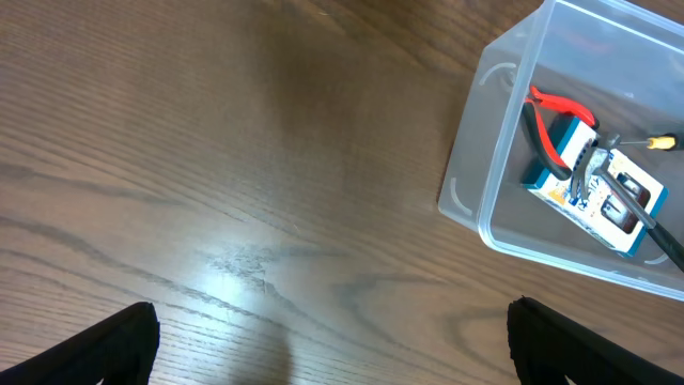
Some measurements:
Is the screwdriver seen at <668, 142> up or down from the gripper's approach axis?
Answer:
down
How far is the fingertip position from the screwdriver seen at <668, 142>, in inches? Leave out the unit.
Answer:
16.2
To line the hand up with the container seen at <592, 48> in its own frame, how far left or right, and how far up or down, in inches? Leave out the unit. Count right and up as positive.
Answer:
(8.2, 2.1)
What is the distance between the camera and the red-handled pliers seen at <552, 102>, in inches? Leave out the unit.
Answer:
12.8
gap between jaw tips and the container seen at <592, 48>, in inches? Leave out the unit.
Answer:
12.8
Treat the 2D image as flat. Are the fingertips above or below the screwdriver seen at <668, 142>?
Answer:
below
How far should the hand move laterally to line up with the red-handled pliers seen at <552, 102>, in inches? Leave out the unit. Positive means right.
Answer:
7.7
